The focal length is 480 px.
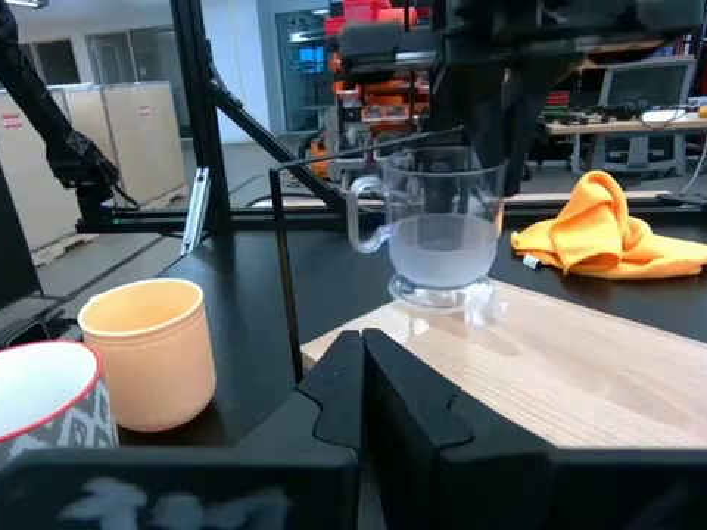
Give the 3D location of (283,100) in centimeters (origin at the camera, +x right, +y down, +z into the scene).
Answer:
(-72.2, -167.2, 479.7)

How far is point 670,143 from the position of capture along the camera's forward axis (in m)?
2.919

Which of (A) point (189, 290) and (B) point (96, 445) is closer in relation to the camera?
(B) point (96, 445)

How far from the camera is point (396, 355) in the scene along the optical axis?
0.294 feet

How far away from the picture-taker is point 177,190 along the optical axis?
3664mm

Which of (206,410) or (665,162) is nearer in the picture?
(206,410)

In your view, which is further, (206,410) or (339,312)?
(339,312)

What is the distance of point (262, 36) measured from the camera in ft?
14.904

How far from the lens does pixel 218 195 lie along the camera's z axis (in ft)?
2.477

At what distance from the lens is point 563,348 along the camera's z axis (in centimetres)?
33.4

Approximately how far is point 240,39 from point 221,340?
474.1 cm

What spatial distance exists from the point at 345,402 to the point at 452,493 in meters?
0.020

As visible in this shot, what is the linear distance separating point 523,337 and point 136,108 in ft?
11.723

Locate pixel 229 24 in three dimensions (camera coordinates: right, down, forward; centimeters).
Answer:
(-119.7, -230.4, 444.7)

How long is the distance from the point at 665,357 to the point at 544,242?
0.988 ft

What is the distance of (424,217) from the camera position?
0.278 metres

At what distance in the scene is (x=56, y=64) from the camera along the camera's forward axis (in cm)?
404.8

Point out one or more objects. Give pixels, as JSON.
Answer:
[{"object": "clear glass cup", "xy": [438, 223]}]
